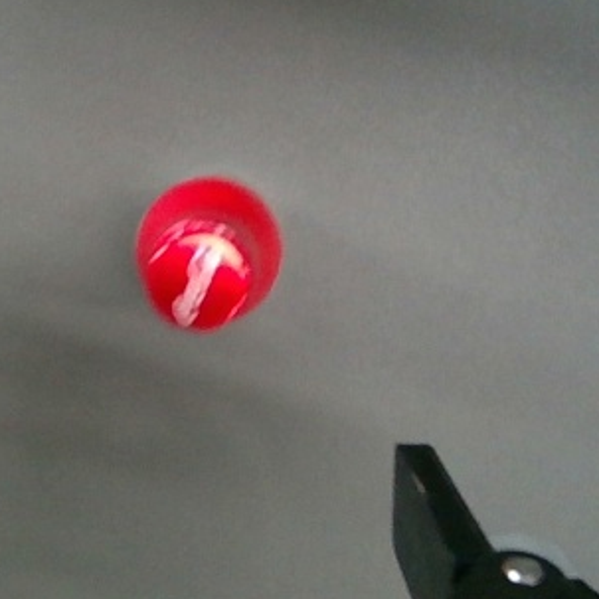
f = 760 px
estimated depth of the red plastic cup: 0.190 m
